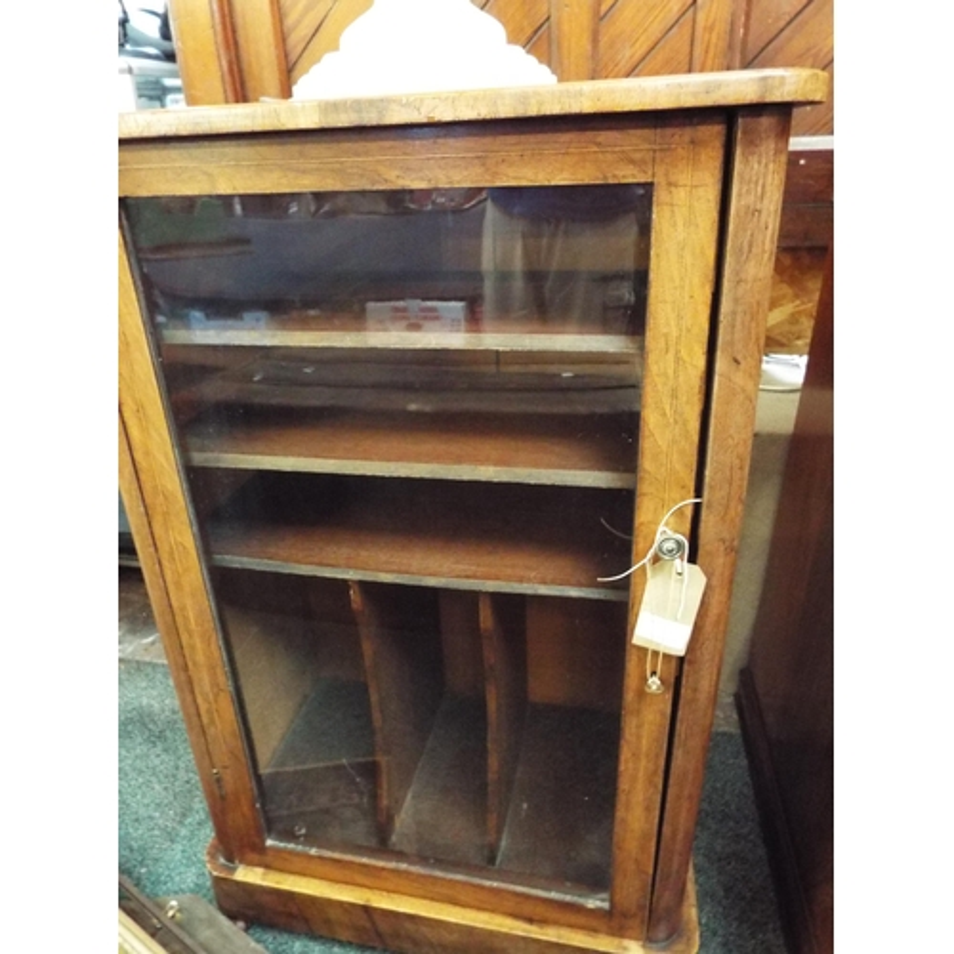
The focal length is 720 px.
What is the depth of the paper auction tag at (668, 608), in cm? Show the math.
Opposite edges: (687, 562), (662, 653)
Physical span ≈ 8.3 cm
Span in pixels = √((687 − 662)² + (653 − 562)²) = 94 px
Distance = focal length × physical span / span in pixels = 720 × 8.3 / 94 = 63.6 cm
